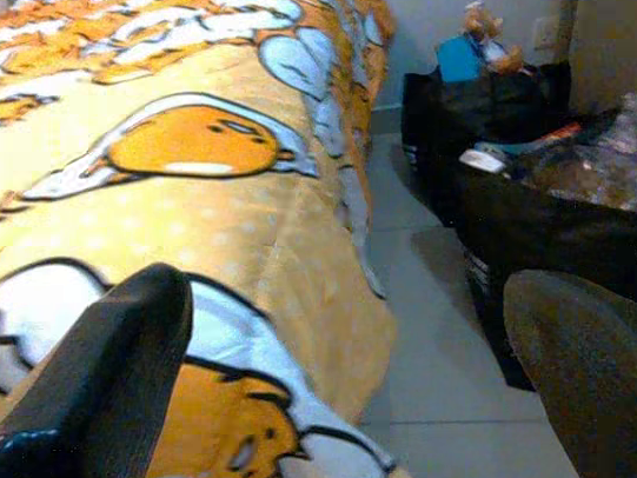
Which lies at a shorter distance from the camera: the point at (471, 30) or the point at (147, 246)?

The point at (147, 246).

Is the point at (0, 387) nearer to the camera than the point at (62, 398), or the other way round?

The point at (62, 398).

The point at (131, 219) to the point at (471, 30), how far (millimetres)?

Around 1047 millimeters.

Is the point at (584, 178) less than 450 millimeters out from the lens? Yes or no?

No.

Could you check which is nearer to the camera, the point at (131, 219) or the point at (495, 192)?

The point at (131, 219).

What distance separates the point at (0, 387) from the point at (495, 192) (millimetres)?

Around 738 millimeters.

